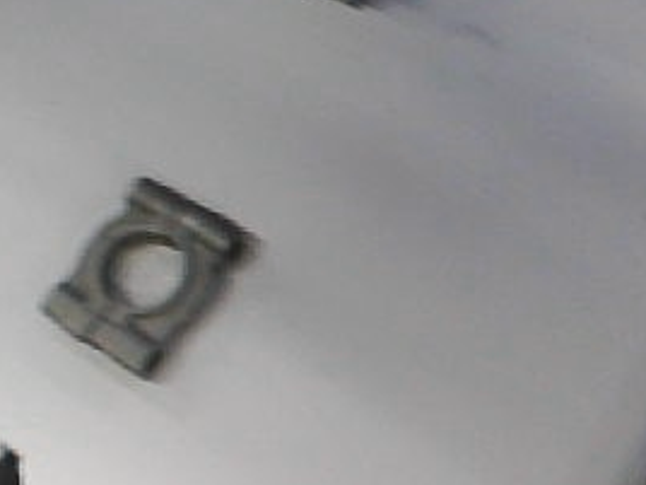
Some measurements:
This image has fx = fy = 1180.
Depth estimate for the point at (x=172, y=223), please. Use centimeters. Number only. 35.3
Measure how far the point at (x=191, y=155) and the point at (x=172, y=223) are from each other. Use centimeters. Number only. 3.1
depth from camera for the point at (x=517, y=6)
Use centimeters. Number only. 37.6
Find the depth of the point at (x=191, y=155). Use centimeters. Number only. 37.4
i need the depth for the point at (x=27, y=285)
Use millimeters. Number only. 366
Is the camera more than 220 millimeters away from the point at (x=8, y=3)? Yes.
